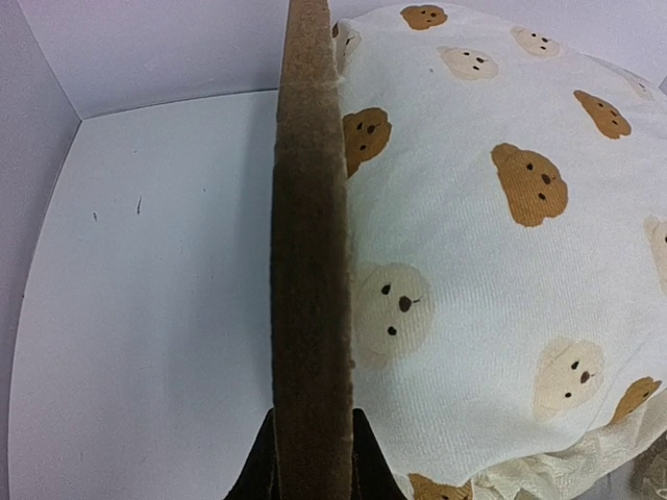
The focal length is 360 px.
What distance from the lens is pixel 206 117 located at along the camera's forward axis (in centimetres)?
44.9

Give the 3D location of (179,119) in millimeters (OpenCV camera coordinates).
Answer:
(-201, -175, 448)

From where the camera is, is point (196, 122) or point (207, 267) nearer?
point (207, 267)

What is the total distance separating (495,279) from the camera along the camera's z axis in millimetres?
118

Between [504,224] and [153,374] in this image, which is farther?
[153,374]

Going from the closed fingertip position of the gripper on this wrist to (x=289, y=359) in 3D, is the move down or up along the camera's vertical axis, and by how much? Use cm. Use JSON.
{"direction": "up", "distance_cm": 2.9}

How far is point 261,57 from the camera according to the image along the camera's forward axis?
0.445m

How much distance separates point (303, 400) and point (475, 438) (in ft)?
0.273

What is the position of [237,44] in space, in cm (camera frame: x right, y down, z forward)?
(-11.8, -27.2, 42.1)

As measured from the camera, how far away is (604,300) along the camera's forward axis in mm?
113

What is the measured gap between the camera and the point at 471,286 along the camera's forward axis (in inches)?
4.62

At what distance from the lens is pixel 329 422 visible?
6.5 centimetres

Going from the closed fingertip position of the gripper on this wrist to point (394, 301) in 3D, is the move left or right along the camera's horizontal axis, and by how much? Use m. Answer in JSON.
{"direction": "right", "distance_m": 0.025}

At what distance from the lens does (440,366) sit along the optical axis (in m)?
0.112

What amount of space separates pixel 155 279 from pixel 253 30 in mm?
337

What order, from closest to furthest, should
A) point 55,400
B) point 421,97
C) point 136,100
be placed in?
1. point 421,97
2. point 55,400
3. point 136,100

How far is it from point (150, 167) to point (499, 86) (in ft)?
1.313

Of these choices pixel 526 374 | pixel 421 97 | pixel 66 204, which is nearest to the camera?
pixel 526 374

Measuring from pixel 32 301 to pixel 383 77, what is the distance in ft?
1.419

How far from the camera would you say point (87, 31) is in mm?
352

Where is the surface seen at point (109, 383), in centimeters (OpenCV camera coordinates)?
(-20.8, 13.6, 28.5)

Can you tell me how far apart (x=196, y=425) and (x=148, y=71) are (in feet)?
1.522

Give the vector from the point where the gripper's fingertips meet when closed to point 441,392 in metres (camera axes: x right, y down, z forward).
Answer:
(0.041, -0.002, 0.017)

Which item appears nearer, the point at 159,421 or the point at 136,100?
the point at 159,421

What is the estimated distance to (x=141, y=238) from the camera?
0.360 m

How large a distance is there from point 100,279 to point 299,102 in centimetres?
35.0

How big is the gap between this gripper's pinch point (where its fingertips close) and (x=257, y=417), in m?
0.218
